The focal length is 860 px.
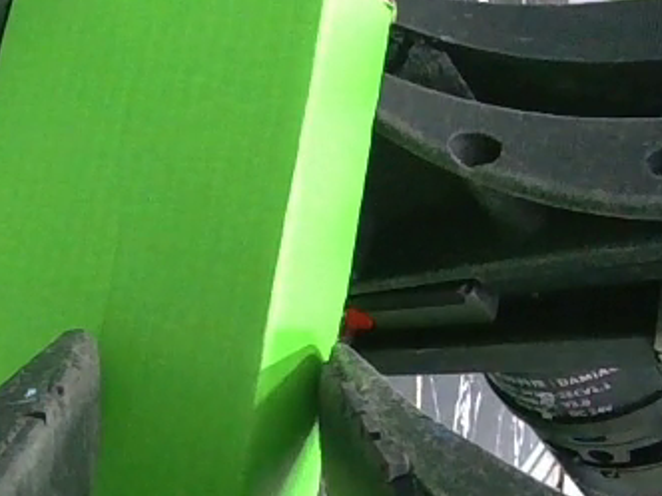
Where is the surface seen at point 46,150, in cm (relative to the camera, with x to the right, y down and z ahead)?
(-5.5, -1.9, 16.1)

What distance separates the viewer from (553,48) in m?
0.18

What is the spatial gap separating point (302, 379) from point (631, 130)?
0.243 ft

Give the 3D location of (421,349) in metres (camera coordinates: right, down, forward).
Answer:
(0.019, 0.022, 0.193)

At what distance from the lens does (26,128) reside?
0.542 feet

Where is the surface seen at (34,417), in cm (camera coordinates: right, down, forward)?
(-3.5, 2.0, 9.8)

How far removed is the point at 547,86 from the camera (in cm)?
17.9

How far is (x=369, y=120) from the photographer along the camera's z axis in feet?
0.52

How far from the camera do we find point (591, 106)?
180 mm

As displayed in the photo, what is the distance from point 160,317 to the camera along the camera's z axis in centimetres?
14.1

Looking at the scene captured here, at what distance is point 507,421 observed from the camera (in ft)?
1.95

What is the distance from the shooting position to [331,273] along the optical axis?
0.15m

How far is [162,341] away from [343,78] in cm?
5.5

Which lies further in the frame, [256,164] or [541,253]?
[541,253]

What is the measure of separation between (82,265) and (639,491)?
161 millimetres

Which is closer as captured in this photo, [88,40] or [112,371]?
[112,371]

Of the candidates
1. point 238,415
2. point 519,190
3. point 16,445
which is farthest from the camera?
point 519,190

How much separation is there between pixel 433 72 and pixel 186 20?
0.05 metres

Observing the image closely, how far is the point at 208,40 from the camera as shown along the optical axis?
0.15 meters

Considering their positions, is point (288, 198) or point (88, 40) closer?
point (288, 198)

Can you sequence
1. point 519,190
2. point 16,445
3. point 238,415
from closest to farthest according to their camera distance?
point 16,445 → point 238,415 → point 519,190

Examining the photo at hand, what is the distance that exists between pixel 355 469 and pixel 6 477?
0.135 feet

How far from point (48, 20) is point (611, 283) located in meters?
0.12
